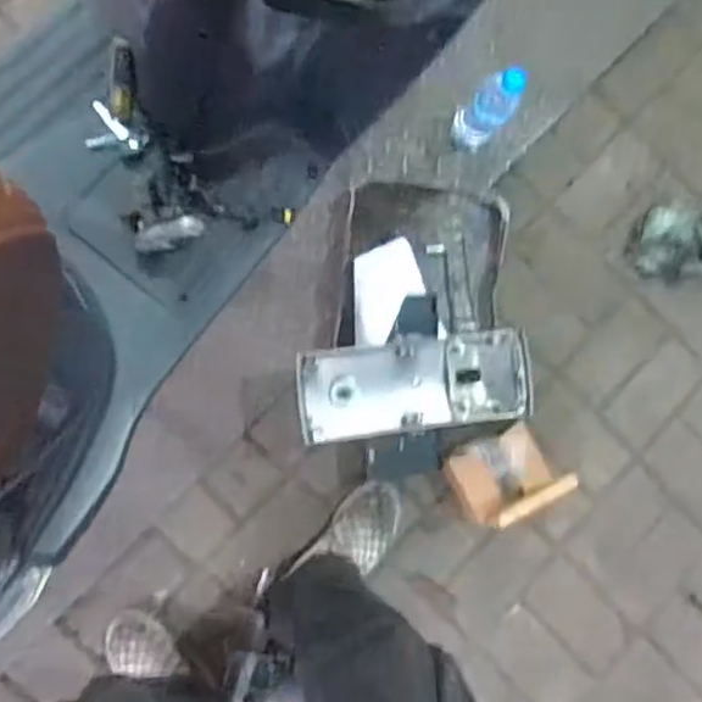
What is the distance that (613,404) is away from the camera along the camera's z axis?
1362 millimetres

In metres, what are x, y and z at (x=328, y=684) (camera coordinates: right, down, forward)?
(-0.025, 0.365, 0.847)

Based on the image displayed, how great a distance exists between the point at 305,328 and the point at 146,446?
325 mm

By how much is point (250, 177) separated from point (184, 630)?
2.453ft

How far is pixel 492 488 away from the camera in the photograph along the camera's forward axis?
124.6cm

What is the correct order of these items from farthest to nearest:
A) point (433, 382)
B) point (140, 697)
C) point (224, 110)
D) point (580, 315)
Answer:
point (580, 315) > point (433, 382) > point (224, 110) > point (140, 697)

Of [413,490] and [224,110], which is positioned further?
[413,490]

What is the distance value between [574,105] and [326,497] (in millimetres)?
828

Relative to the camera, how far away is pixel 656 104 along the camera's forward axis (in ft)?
4.49

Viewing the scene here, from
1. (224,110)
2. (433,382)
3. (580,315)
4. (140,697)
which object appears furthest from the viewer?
(580,315)

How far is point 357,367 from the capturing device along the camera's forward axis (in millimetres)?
1145

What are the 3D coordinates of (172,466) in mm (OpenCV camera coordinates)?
(-295, 190, 1269)

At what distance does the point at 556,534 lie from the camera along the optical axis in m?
1.33

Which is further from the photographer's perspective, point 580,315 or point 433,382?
point 580,315

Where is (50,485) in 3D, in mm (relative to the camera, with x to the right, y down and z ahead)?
(-315, 141, 809)

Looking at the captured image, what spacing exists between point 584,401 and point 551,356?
0.10 metres

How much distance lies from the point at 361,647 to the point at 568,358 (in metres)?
0.72

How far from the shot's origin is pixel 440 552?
1.29 m

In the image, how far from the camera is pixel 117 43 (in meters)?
0.94

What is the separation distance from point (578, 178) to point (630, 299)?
23.9cm

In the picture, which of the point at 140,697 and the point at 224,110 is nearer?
the point at 140,697

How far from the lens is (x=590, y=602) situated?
1344 mm

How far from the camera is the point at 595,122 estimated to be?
1.37 metres
